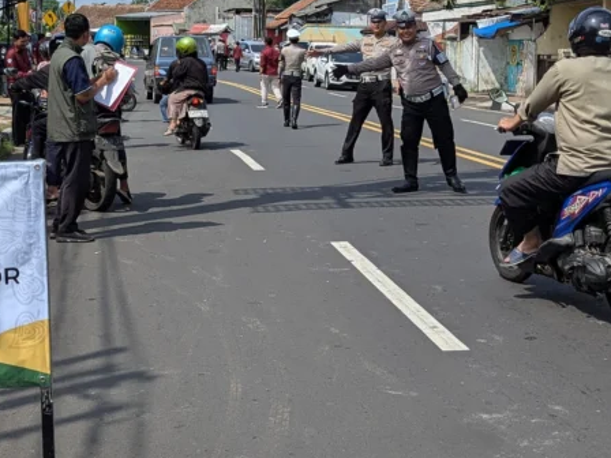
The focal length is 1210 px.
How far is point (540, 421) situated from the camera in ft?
17.4

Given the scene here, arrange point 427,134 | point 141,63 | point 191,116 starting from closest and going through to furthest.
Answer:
point 191,116, point 427,134, point 141,63

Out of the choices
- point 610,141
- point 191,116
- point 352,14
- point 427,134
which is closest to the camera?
point 610,141

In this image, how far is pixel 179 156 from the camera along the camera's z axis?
1688 cm

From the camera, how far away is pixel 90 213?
11555 mm

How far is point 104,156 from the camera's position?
11367mm

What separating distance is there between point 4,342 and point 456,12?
4466 cm

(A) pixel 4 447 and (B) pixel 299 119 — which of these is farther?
(B) pixel 299 119

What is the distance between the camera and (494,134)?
20.7 meters

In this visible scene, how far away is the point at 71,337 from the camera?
688cm

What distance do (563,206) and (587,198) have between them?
280 millimetres

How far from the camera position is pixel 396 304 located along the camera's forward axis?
7531 millimetres

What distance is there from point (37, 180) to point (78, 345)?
298 cm

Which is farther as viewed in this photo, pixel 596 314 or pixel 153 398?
pixel 596 314

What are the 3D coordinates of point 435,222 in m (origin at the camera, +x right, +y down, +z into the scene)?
(1.14, -0.06, 10.68)

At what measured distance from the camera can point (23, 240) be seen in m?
3.90

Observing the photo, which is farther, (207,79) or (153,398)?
(207,79)

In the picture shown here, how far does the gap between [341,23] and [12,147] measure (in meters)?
58.4

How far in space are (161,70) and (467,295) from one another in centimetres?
2414

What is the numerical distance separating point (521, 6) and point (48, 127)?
3370cm

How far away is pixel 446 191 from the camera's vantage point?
12.7m

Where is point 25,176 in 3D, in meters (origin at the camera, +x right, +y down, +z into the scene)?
(-0.90, -0.17, 3.88)

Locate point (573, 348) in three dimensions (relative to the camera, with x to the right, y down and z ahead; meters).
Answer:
(1.43, 0.63, 6.52)
